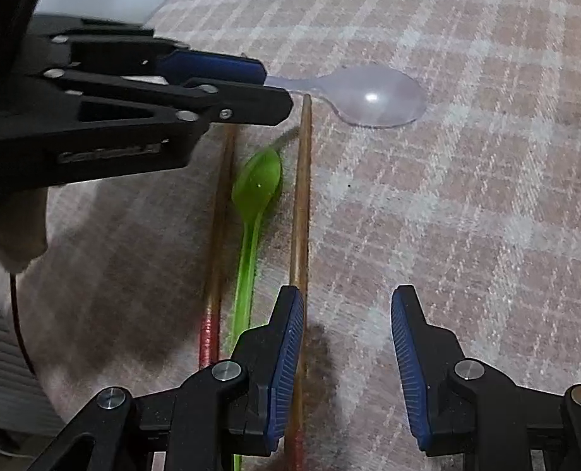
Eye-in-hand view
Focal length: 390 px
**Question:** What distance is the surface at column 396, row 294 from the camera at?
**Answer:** Approximately 4.5 inches.

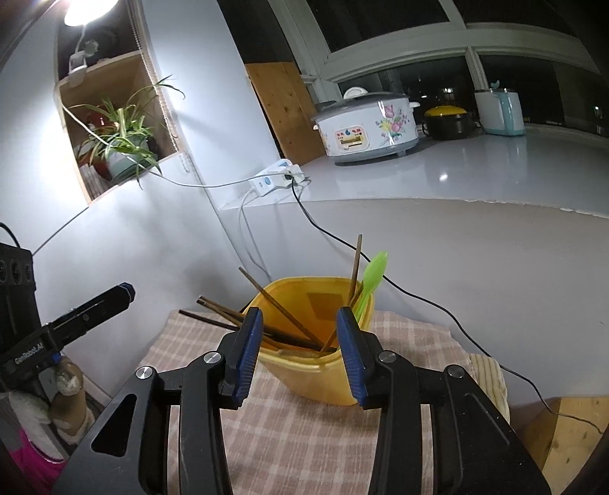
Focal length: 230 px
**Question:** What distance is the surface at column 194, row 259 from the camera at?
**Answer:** Approximately 24.0 inches.

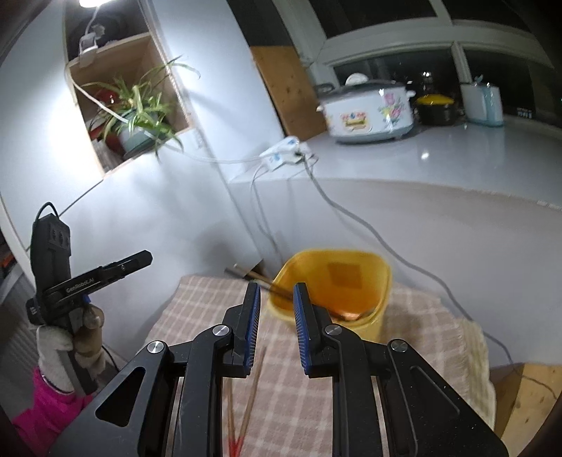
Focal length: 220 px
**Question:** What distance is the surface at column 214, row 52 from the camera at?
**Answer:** Approximately 19.4 inches.

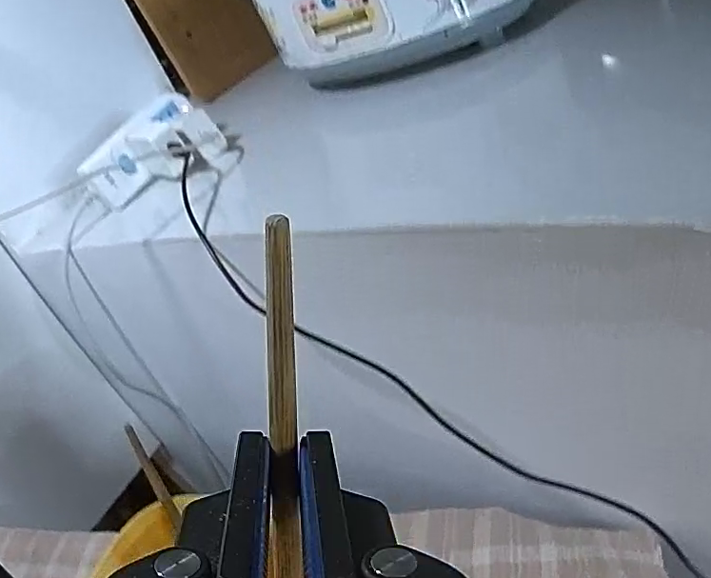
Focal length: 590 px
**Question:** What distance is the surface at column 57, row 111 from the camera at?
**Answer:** Approximately 22.6 inches.

